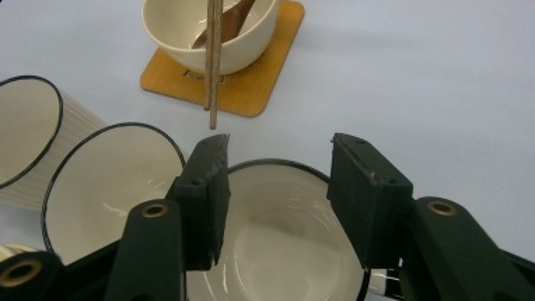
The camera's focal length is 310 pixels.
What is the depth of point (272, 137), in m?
0.26
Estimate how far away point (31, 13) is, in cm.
40.8
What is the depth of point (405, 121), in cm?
24.8
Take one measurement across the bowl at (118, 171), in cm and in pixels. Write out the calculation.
Real size ≈ 8.4 cm
Opposite edges: (45, 240), (163, 132)
Apparent size = √((163 − 45)² + (240 − 132)²) = 160 px
